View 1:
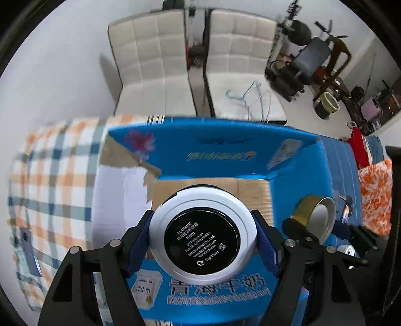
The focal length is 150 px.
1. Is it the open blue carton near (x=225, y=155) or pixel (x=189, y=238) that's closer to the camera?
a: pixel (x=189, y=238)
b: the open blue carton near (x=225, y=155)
a
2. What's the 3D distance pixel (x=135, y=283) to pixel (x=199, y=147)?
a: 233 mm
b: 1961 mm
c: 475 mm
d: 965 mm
a
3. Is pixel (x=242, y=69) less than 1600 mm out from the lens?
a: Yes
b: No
a
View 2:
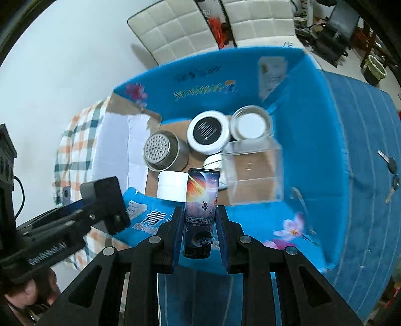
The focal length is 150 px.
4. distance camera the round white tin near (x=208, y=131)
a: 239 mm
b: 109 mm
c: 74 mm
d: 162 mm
a
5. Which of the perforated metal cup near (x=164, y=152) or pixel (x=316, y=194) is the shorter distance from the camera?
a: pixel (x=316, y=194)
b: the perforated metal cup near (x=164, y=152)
a
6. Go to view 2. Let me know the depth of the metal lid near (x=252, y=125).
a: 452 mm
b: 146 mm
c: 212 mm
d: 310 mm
c
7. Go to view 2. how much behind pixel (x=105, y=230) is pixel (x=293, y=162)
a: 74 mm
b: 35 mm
b
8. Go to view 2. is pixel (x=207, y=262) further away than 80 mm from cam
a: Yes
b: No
a
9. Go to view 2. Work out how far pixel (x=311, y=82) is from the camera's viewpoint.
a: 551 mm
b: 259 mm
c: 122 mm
c
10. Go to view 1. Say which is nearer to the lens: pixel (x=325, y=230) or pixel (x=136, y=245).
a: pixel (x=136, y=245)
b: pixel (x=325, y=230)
a
